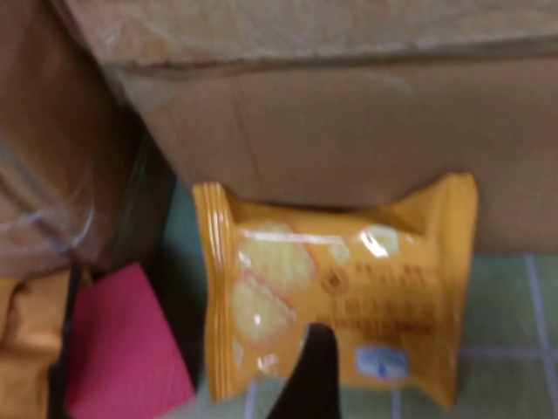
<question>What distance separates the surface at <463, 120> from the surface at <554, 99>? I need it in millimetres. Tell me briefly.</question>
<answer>roughly 20 millimeters</answer>
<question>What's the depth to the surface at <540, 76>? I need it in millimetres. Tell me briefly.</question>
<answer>It's roughly 119 millimeters from the lens.</answer>
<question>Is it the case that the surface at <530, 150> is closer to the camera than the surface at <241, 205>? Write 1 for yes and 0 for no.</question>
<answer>1</answer>
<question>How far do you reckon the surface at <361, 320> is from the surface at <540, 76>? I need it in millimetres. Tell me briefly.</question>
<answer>I get 88 millimeters.</answer>
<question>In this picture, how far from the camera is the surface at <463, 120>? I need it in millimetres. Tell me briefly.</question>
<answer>133 millimeters or so.</answer>
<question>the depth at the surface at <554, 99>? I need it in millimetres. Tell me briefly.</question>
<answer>Looks like 124 millimeters.</answer>
